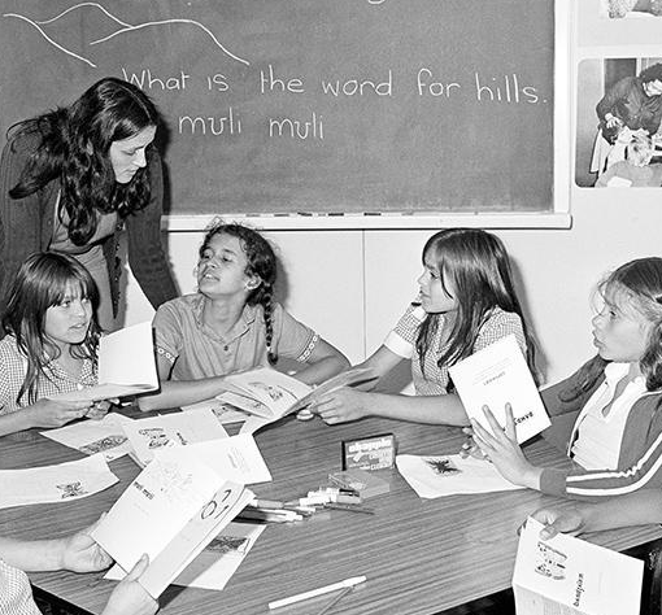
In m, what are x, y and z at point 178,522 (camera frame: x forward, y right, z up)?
(1.86, -0.22, -0.31)

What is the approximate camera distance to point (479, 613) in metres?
2.00

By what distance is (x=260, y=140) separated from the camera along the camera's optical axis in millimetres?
4518

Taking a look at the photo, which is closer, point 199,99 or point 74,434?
point 74,434

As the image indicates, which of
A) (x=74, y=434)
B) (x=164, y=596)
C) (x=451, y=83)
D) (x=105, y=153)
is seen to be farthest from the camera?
(x=451, y=83)

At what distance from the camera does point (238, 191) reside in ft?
15.0

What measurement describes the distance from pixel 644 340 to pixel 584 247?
1864mm

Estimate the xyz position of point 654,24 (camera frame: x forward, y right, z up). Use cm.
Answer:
(436, 108, 95)

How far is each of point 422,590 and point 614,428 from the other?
853 millimetres

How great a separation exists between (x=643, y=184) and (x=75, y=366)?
2172 millimetres

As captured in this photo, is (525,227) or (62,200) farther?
(525,227)

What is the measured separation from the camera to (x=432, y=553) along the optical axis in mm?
2174

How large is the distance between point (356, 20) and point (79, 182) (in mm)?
1324

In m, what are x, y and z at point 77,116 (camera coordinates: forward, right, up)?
(3.52, -0.70, 0.53)

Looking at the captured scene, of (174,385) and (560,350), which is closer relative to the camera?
(174,385)

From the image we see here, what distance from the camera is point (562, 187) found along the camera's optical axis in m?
4.41

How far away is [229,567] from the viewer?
211 cm

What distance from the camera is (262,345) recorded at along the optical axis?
3.57 m

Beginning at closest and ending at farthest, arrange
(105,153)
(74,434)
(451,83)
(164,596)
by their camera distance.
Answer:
(164,596), (74,434), (105,153), (451,83)

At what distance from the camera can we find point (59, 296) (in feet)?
10.4

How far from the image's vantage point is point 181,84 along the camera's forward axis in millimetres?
4514

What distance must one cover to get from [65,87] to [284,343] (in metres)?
1.53

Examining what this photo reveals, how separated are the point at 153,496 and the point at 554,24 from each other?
2.91 metres
